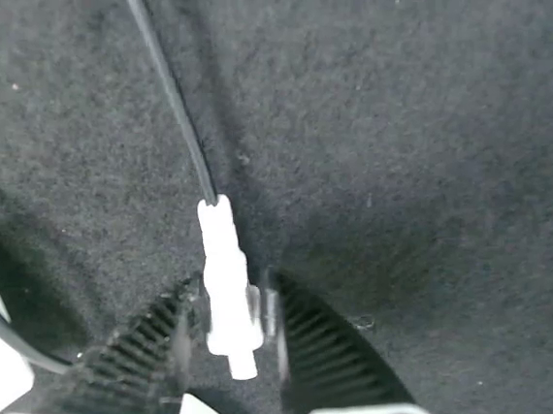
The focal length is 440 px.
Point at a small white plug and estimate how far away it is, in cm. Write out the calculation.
Pixel: (236, 334)
Endpoints: (205, 289), (250, 286)
Span in the image = √((250 - 205)² + (289 - 286)²) = 45 px
Real span ≈ 1.2 cm
Distance from the camera = focal length × real span / span in the image = 440 × 1.2 / 45 = 11.7 cm
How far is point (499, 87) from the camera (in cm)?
9.9
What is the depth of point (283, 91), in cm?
10.2
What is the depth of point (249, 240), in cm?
12.0
